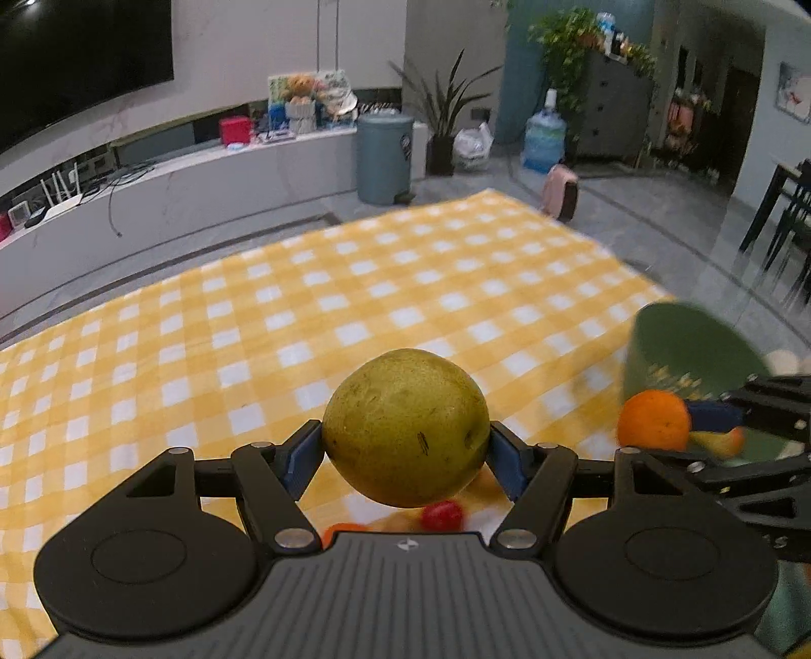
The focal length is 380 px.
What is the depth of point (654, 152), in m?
3.235
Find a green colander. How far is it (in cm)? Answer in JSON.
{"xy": [695, 350], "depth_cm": 32.9}
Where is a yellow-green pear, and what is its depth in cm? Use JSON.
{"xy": [406, 426], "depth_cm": 12.0}
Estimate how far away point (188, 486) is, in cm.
7.0
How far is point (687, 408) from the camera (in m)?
0.168
